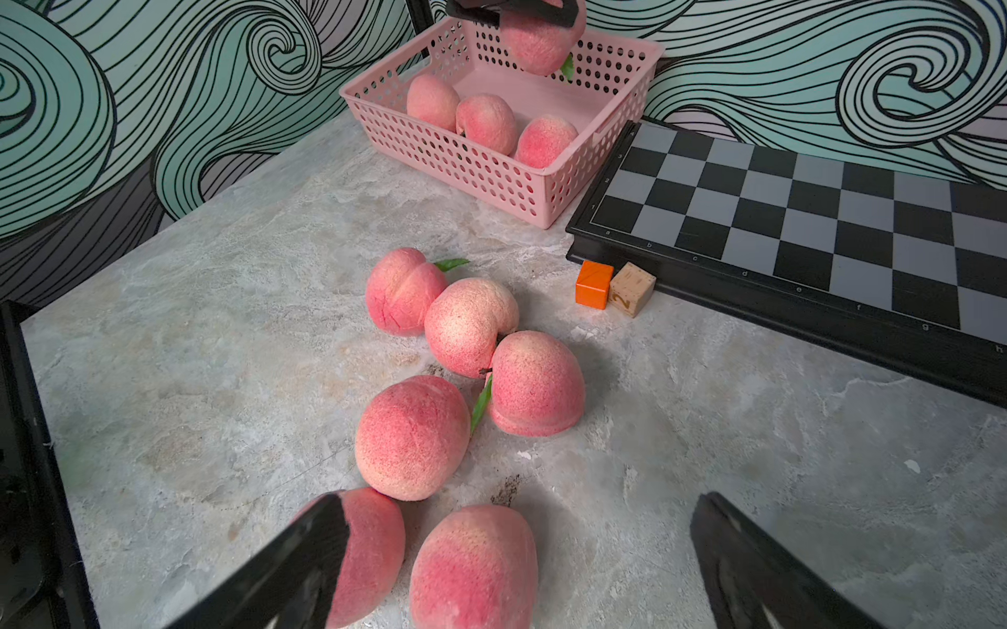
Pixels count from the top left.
If this photo were printed on thin paper and held up to a light, would the wooden cube at column 631, row 289 look to the left or right of the peach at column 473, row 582 when seen from the front? Right.
If the peach and the orange cube at column 596, row 273 swapped places, would the peach look smaller to the camera afterward? Yes.
Relative to the orange cube at column 596, row 273, does the peach belong to the background or the foreground of the shot? The foreground.
To move the view from the peach over to the wooden cube at column 631, row 289, should the frame pan right or left? Right.
